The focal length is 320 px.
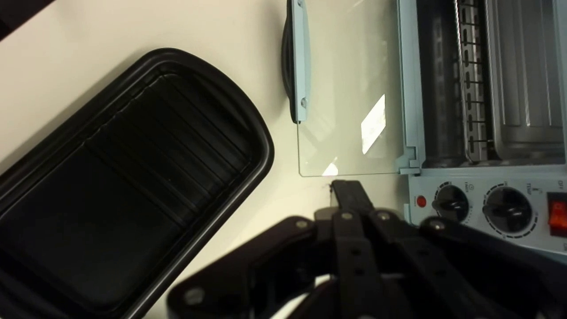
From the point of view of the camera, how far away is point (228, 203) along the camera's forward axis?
0.300 meters

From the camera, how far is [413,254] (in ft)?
0.316

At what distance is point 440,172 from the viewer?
334 millimetres

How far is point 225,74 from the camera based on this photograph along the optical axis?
0.334 meters

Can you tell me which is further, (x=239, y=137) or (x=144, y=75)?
(x=239, y=137)

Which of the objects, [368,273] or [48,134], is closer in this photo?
[368,273]

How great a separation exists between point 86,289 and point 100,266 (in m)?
0.021

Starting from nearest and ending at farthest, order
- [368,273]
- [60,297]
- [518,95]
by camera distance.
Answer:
[368,273] → [60,297] → [518,95]

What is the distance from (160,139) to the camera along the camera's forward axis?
1.005 ft

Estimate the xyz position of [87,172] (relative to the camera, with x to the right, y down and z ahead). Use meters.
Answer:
(-0.173, 0.010, 0.285)

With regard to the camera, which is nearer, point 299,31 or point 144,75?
point 144,75

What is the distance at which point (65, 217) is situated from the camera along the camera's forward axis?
0.278 m

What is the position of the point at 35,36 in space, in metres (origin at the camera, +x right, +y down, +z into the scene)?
(-0.215, -0.107, 0.280)

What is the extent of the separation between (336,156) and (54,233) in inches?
11.02

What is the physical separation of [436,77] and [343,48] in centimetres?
11.3

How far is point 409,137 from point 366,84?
3.27 inches

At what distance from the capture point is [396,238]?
0.347 feet

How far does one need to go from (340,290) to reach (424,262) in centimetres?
2.9

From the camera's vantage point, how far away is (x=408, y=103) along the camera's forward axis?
1.190 feet

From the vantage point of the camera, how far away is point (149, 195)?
30.1 centimetres

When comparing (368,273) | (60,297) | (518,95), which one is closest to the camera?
(368,273)

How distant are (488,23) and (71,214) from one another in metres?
0.423

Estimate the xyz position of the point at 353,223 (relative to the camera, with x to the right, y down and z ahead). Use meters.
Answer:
(0.026, 0.023, 0.123)
